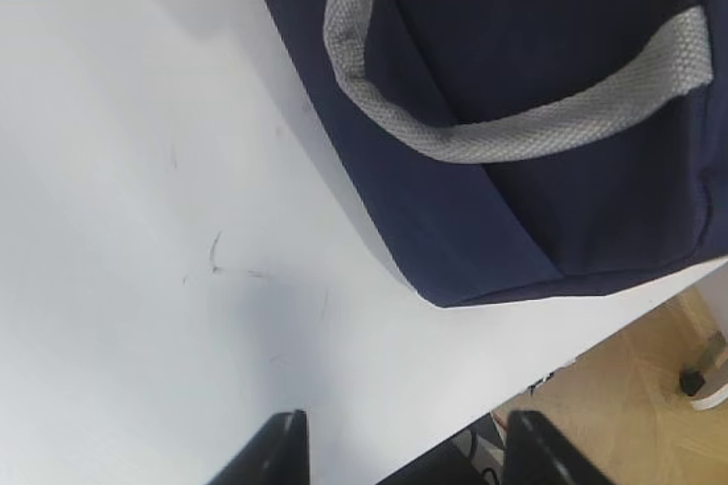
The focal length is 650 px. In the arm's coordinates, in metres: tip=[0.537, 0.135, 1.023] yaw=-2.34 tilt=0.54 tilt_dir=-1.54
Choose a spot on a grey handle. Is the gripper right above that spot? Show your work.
Grey handle: pixel (674, 65)
Spot straight below the gripper: (228, 347)
Offset right in the picture: about 0.090 m
Offset up in the picture: about 0.094 m
Picture right, in the arm's axes = (cos(yaw), sin(yaw)) = (cos(-2.34), sin(-2.34)) = (-0.696, -0.718)
Picture up, in the arm's axes = (-sin(yaw), cos(yaw)) = (0.718, -0.696)
Move = offset right * picture right + offset up * picture up = 0.090 * (-0.696, -0.718) + 0.094 * (0.718, -0.696) = (0.005, -0.130) m
Target = tip + move = (0.537, 0.135) + (0.005, -0.130) = (0.542, 0.005) m
Distance to move = sqrt(0.005^2 + (-0.130)^2) = 0.130 m
Lined up (within 0.02 m)? 0.130 >= 0.02, so no
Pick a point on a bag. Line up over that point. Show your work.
Bag: pixel (538, 144)
Spot straight below the gripper: (228, 347)
Offset right in the picture: about 0.078 m
Offset up in the picture: about 0.081 m
Picture right, in the arm's axes = (cos(yaw), sin(yaw)) = (cos(-2.34), sin(-2.34)) = (-0.696, -0.718)
Picture up, in the arm's axes = (-sin(yaw), cos(yaw)) = (0.718, -0.696)
Move = offset right * picture right + offset up * picture up = 0.078 * (-0.696, -0.718) + 0.081 * (0.718, -0.696) = (0.004, -0.112) m
Target = tip + move = (0.537, 0.135) + (0.004, -0.112) = (0.541, 0.023) m
Distance to move = sqrt(0.004^2 + (-0.112)^2) = 0.112 m
Lined up to begin with (within 0.02 m)? 0.112 >= 0.02, so no
